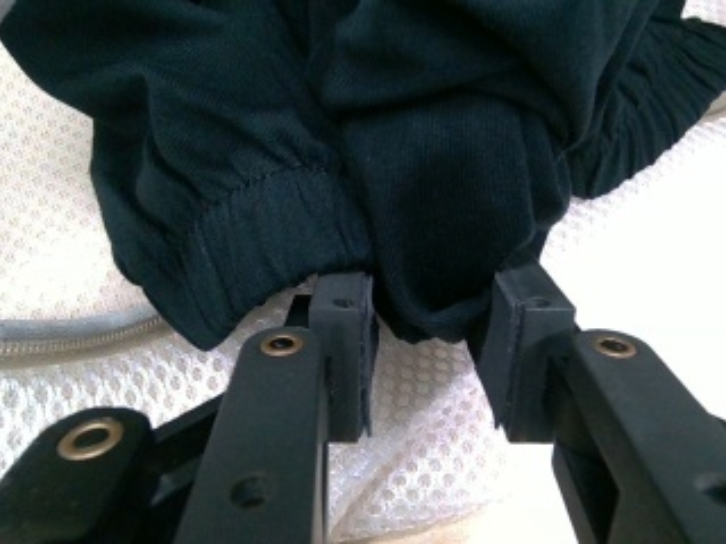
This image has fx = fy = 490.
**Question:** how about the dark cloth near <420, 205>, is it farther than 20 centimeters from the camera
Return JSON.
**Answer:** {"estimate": false}

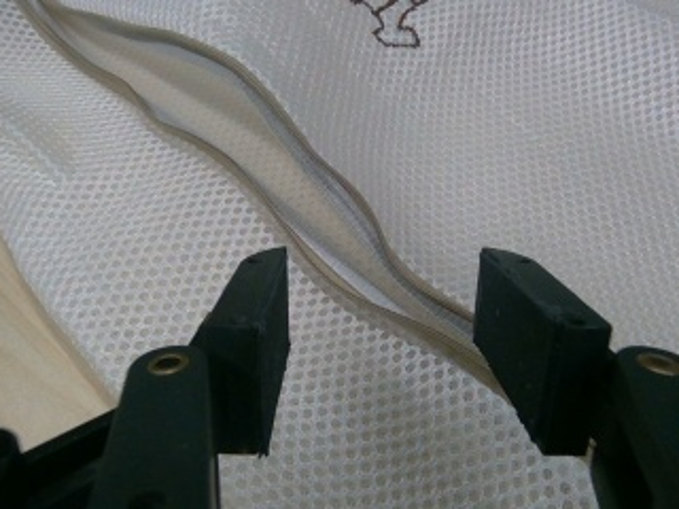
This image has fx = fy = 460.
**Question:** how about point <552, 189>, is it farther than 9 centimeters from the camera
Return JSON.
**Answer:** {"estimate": true}

